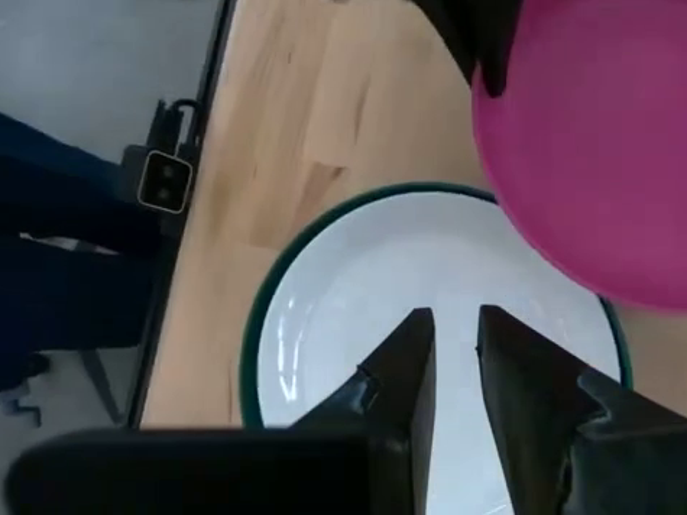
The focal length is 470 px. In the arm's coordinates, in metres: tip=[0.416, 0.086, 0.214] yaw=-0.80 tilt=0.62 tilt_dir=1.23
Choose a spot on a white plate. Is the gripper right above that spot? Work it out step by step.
White plate: at (424, 248)
Where the gripper would land: (525, 337)
Error right in the picture: about -0.067 m
Error up in the picture: about 0.063 m
Picture right, in the arm's axes = (cos(yaw), sin(yaw)) = (cos(-0.80), sin(-0.80)) = (0.697, -0.717)
Picture up, in the arm's axes = (-sin(yaw), cos(yaw)) = (0.717, 0.697)
Move = error right * picture right + error up * picture up = -0.067 * (0.697, -0.717) + 0.063 * (0.717, 0.697) = (-0.002, 0.092) m
Goal = tip + move = (0.416, 0.086) + (-0.002, 0.092) = (0.414, 0.178) m
Distance to move = sqrt((-0.002)^2 + 0.092^2) = 0.092 m
Lined up (within 0.02 m)? 0.092 >= 0.02, so no
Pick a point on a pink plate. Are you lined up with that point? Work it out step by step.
Pink plate: at (663, 143)
Where the gripper would land: (525, 337)
Error right in the picture: about 0.081 m
Error up in the picture: about 0.102 m
Picture right, in the arm's axes = (cos(yaw), sin(yaw)) = (cos(-0.80), sin(-0.80)) = (0.697, -0.717)
Picture up, in the arm's axes = (-sin(yaw), cos(yaw)) = (0.717, 0.697)
Move = error right * picture right + error up * picture up = 0.081 * (0.697, -0.717) + 0.102 * (0.717, 0.697) = (0.130, 0.013) m
Goal = tip + move = (0.416, 0.086) + (0.130, 0.013) = (0.546, 0.099) m
Distance to move = sqrt(0.130^2 + 0.013^2) = 0.131 m
Lined up (within 0.02 m)? 0.131 >= 0.02, so no
